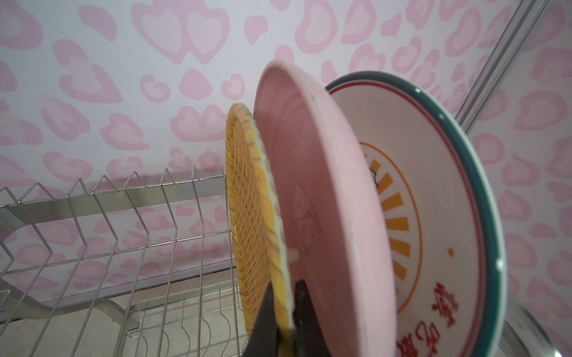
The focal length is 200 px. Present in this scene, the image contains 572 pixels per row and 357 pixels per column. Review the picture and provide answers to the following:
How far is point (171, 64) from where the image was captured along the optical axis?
0.293 meters

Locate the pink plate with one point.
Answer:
[309,185]

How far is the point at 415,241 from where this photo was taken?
10.2 centimetres

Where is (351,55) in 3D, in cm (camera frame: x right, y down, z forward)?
(11.8, -20.5, 35.3)

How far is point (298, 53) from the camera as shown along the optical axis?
33.0 cm

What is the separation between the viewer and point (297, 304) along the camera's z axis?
0.237 feet

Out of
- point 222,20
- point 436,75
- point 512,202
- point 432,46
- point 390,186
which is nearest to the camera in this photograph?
point 390,186

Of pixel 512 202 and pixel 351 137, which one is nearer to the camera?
pixel 351 137

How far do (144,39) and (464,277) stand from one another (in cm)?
38.6

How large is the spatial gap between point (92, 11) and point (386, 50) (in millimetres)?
437

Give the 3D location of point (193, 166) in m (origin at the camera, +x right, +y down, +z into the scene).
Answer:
(-0.172, -0.023, 0.378)

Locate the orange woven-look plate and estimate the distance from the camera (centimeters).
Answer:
(244, 216), 17.6 centimeters

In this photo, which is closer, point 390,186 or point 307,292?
point 307,292

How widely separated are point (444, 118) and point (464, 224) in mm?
39

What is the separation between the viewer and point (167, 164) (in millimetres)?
374

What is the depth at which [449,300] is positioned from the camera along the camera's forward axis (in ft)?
0.271

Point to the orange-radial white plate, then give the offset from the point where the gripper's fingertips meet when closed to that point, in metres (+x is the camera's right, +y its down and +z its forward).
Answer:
(433,185), offset (0.067, -0.048, -0.006)

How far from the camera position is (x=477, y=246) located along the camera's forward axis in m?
0.071

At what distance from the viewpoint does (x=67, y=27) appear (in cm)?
24.4

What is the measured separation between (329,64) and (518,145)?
0.438 meters
